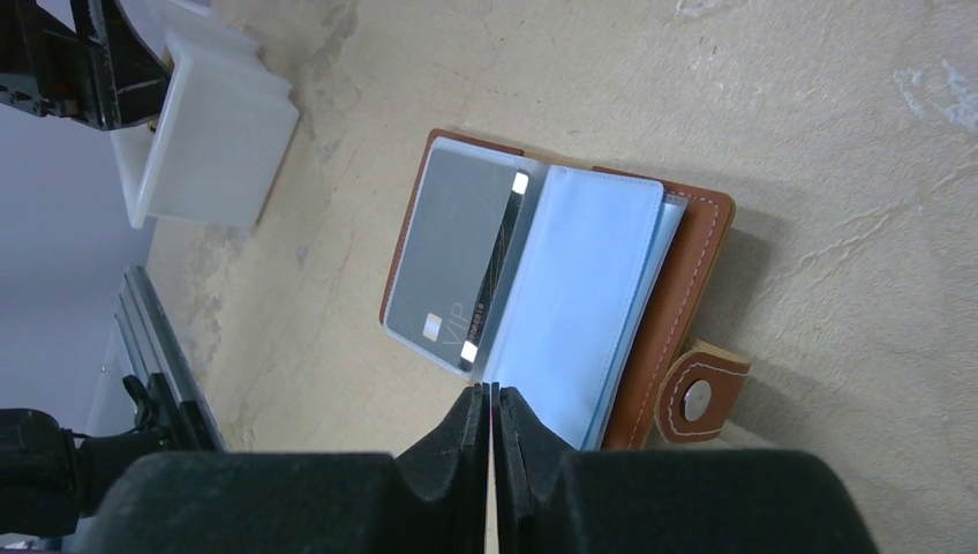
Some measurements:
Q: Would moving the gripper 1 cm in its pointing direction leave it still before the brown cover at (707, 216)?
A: Yes
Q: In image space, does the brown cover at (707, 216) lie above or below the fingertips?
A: In the frame, the brown cover at (707, 216) is above the fingertips.
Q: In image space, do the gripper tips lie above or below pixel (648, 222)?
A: In the photo, the gripper tips are below pixel (648, 222).
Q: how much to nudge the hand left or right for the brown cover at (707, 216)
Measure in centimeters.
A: My estimate is 6.0 cm to the right.
